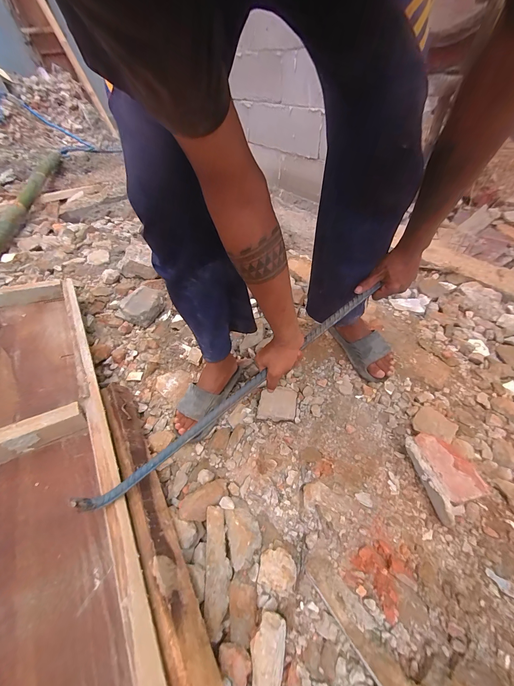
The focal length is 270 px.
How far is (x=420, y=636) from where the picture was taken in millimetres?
391

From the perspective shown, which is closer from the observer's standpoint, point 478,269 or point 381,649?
point 381,649

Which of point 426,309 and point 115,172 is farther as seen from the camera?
point 115,172

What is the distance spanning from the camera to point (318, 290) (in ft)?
2.162

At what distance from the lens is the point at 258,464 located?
22.94 inches

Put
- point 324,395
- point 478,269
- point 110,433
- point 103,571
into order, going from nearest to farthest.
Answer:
point 103,571
point 110,433
point 324,395
point 478,269

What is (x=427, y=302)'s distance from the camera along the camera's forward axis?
972 millimetres

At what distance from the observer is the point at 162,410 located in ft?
2.323

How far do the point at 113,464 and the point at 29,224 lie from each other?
5.108 feet

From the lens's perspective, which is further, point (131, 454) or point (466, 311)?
point (466, 311)

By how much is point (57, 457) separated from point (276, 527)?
476 mm

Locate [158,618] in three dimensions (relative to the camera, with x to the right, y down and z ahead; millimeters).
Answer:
(-141, 393, 388)

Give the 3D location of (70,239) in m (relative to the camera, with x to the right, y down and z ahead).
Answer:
(-0.899, -0.501, 1.313)

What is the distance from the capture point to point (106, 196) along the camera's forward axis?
5.637 feet

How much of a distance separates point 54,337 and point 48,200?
1365 mm

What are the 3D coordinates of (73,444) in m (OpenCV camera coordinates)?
(-0.405, 0.225, 0.603)

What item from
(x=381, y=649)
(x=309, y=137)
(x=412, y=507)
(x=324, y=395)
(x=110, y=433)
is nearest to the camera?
(x=381, y=649)

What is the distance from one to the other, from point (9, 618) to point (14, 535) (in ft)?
0.384

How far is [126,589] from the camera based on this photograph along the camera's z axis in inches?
15.68

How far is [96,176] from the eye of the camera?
2057 mm

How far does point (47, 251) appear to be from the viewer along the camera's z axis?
123.5 cm

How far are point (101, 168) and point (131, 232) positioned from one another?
1.236 metres

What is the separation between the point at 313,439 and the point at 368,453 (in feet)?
0.399
